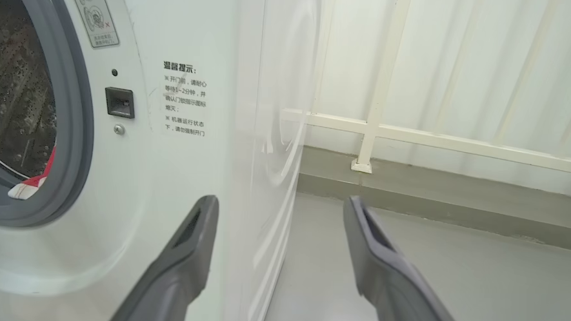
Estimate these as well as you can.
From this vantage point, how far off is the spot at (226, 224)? About 22.9 centimetres from the camera.
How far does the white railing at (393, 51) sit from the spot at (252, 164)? About 79.9 centimetres apart.
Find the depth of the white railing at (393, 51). That's 91.4 centimetres.
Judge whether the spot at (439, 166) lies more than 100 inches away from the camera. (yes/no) no
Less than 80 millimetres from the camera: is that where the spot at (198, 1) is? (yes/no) no
